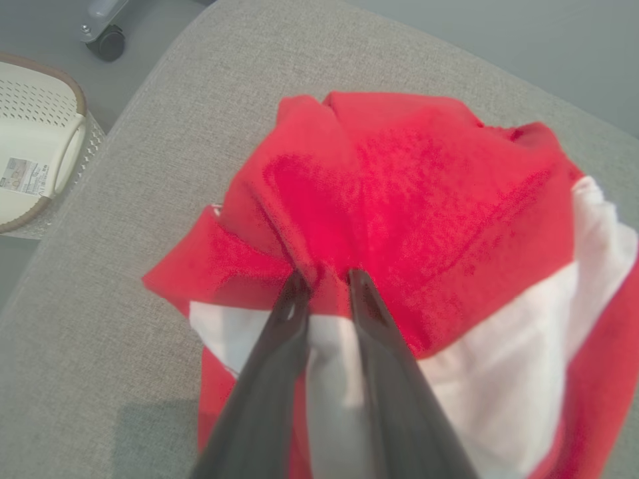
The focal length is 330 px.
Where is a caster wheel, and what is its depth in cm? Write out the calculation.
Pixel: (110, 42)
Edge pixels: (96, 57), (123, 33)
Apparent size = √((123 - 96)² + (57 - 33)²) = 36 px
True size ≈ 6.3 cm
Depth = focal length × true size / apparent size = 330 × 6.3 / 36 = 57.8 cm
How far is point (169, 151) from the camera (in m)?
0.19
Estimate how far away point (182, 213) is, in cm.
18.4
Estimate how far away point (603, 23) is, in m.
0.38
